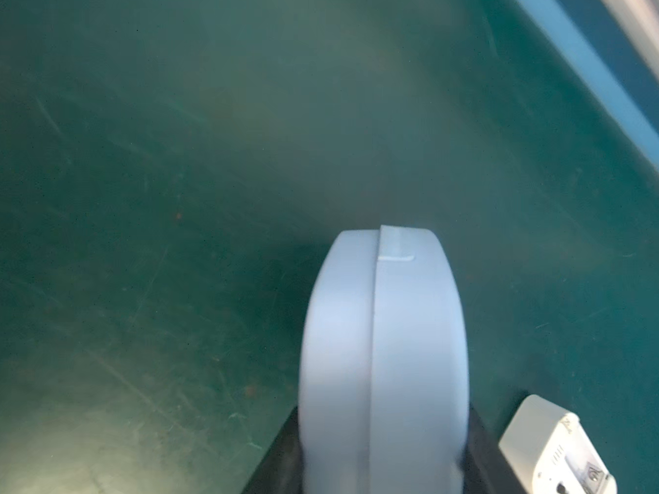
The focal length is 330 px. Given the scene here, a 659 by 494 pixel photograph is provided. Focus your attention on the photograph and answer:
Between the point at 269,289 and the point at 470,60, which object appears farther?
the point at 470,60

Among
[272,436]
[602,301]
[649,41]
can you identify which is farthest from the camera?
[602,301]

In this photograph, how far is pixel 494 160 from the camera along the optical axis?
0.225 metres

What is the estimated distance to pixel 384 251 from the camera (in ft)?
0.313

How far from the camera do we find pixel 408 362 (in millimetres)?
76

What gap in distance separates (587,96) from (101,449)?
0.400 metres

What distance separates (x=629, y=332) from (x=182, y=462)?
382mm

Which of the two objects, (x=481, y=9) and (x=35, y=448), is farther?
(x=481, y=9)

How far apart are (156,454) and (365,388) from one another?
0.114 m

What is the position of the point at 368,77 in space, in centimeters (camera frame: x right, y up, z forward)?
(2.4, 9.1, 18.9)

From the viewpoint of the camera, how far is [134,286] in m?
0.144

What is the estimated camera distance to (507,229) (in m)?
0.227

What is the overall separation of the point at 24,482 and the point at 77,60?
14.5cm

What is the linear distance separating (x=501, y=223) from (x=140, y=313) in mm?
220

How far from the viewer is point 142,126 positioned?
14.8 cm

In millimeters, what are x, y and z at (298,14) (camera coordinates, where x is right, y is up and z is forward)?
(-15, 113, 176)

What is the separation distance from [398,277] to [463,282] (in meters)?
0.140

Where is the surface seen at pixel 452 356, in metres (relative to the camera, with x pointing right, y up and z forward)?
(0.030, -0.025, 0.076)

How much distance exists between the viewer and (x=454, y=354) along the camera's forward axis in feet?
0.252

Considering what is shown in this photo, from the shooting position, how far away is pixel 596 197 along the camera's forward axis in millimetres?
271

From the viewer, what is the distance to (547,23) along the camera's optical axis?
240 millimetres

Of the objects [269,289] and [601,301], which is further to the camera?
[601,301]

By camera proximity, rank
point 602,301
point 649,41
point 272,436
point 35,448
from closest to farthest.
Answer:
point 35,448, point 272,436, point 649,41, point 602,301
